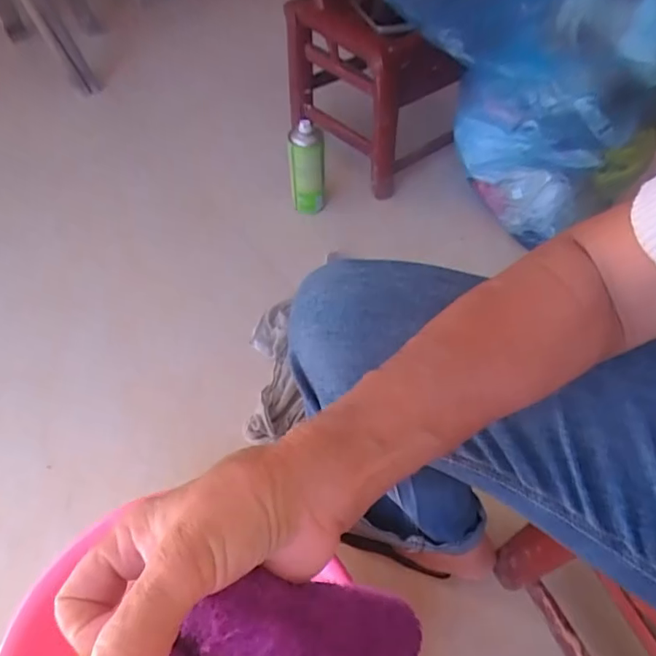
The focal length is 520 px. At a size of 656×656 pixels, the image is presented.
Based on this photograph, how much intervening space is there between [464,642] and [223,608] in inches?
22.67

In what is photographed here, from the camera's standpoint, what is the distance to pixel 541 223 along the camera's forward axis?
90.8cm

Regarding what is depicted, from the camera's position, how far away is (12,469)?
2.346 ft

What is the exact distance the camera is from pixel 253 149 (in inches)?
47.62

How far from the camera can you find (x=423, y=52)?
86.1 centimetres

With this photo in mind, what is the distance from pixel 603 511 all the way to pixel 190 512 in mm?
276

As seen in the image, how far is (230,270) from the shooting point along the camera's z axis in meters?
0.974

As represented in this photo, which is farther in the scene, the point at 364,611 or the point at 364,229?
the point at 364,229

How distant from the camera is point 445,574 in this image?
628 millimetres

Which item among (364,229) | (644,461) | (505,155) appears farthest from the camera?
(364,229)

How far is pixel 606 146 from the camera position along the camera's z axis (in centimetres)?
81.0

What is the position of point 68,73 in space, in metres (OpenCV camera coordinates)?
(-0.654, -0.641, 1.299)

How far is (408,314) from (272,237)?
0.702 m

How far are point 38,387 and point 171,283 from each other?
28.3 cm

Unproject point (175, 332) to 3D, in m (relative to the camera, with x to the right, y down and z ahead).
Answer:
(-0.274, 0.007, 0.925)

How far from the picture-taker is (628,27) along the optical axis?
76.4 cm

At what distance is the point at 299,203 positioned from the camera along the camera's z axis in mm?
1020

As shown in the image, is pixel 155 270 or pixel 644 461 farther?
pixel 155 270

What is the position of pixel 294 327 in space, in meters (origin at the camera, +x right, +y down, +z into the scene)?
(-0.023, 0.000, 0.362)

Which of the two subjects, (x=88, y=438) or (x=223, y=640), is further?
(x=88, y=438)

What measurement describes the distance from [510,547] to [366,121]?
78.4 cm

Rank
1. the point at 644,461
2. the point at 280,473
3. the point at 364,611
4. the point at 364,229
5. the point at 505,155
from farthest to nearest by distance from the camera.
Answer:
the point at 364,229 → the point at 505,155 → the point at 644,461 → the point at 364,611 → the point at 280,473

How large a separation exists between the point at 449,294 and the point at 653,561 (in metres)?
0.212
